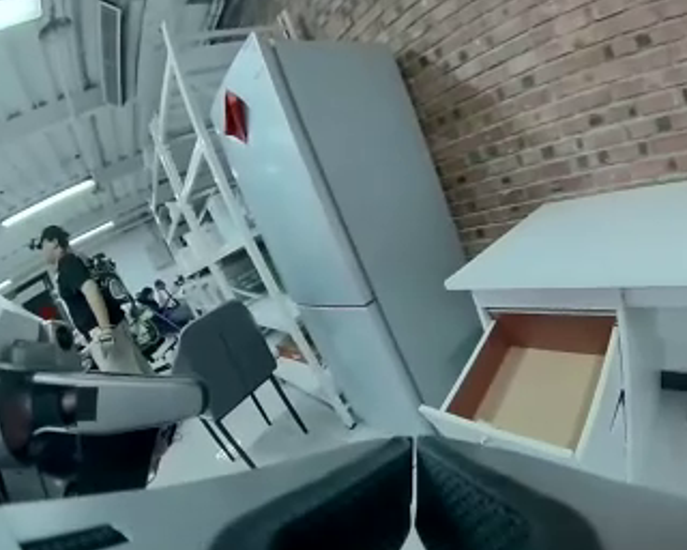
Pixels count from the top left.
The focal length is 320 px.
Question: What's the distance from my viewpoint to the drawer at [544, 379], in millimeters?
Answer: 607 mm

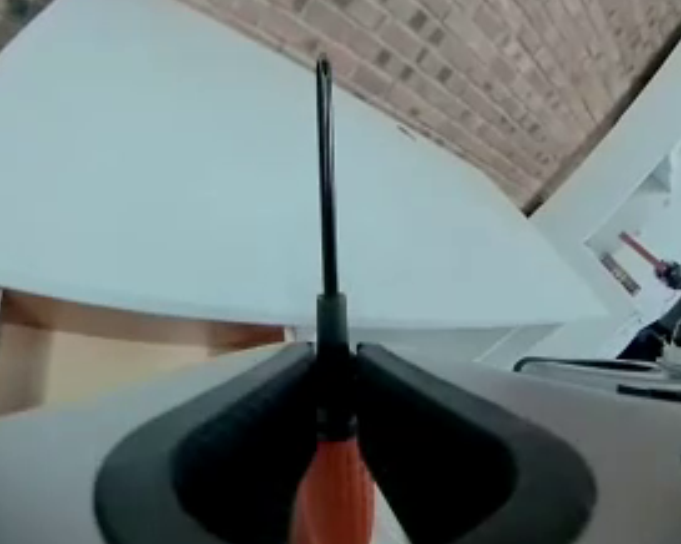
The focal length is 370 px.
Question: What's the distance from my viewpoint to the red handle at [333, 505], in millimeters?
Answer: 140 mm

